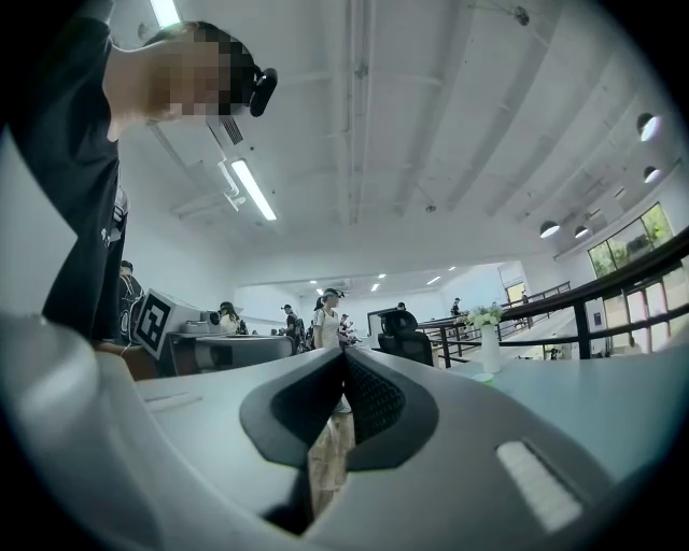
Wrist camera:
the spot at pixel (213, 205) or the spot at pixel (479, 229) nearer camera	spot at pixel (213, 205)
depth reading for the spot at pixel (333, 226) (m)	3.76
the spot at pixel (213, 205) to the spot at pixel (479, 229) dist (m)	5.82
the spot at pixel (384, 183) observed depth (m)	2.93
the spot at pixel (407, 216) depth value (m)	3.72
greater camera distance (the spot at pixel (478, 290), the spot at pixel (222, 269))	spot at pixel (478, 290)
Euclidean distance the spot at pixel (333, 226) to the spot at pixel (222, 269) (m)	2.72
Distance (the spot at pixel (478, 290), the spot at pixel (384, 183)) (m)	4.61
